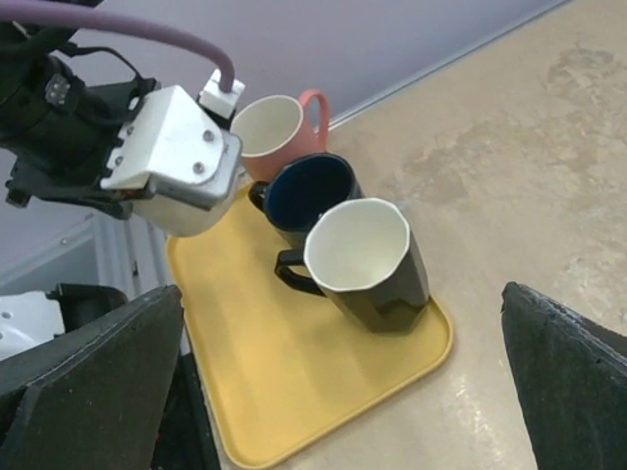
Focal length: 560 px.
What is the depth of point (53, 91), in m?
0.295
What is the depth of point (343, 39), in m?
0.675
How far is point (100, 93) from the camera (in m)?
0.338
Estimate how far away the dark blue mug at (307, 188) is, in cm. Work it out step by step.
Physical size ≈ 8.9 cm
Edges: (269, 222), (343, 159)
Size in the image = √((343 - 269)² + (222 - 159)²) = 97 px
Distance = focal length × physical size / size in the image = 560 × 8.9 / 97 = 51.4 cm
